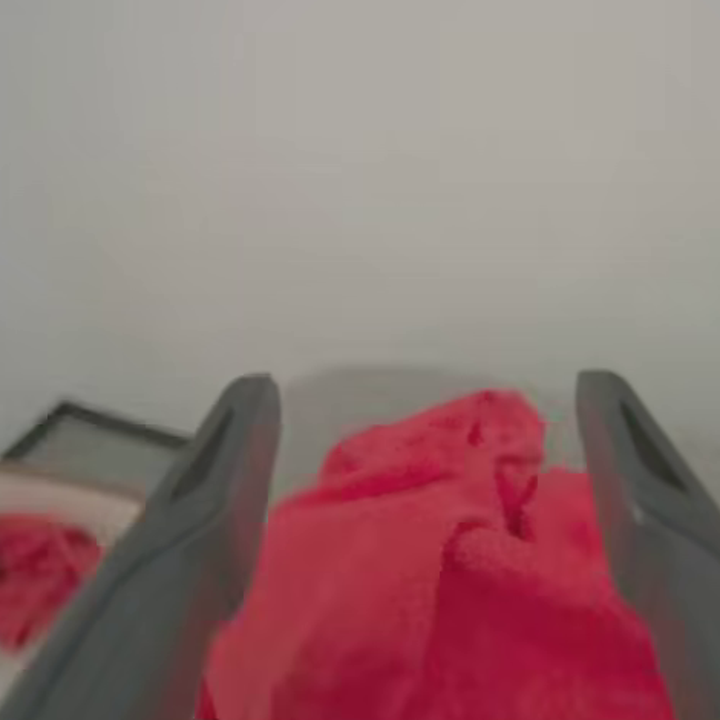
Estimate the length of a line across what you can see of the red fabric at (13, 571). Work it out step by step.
Actual size: about 11.0 cm
Opposite edges: (9, 648), (16, 515)
Apparent size = sqrt((16 - 9)^2 + (648 - 515)^2) = 133 px
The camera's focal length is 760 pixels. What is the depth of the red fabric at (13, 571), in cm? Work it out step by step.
Depth = focal length * actual size / apparent size = 760 * 11.0 / 133 = 62.9 cm
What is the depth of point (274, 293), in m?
0.687
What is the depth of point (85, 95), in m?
0.642
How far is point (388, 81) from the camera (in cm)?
55.8
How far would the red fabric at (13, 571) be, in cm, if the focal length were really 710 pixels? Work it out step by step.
Depth = focal length * actual size / apparent size = 710 * 11.0 / 133 = 58.7 cm
